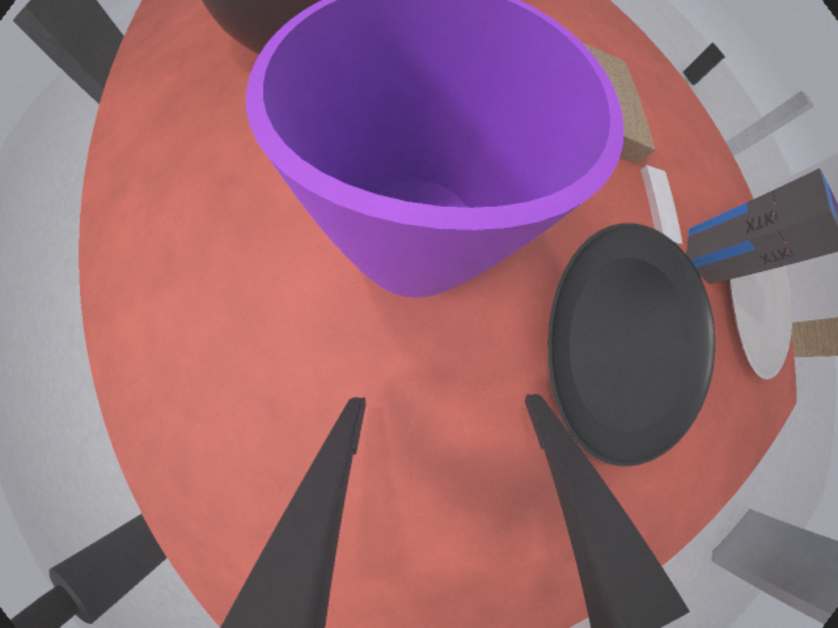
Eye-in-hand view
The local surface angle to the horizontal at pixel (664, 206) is 1°.
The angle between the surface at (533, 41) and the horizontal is 89°.
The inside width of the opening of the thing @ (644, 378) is 15.5 cm.
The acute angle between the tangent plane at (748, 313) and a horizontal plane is 0°.
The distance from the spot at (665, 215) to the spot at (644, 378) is 12.3 cm.
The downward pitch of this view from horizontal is 83°.
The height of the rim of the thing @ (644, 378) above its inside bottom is 1.2 cm.
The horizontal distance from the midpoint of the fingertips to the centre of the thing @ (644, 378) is 13.9 cm.
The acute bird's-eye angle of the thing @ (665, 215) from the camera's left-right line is 90°.
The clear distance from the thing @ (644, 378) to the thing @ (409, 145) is 4.5 cm.
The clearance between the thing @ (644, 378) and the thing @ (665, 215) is 0.4 cm.
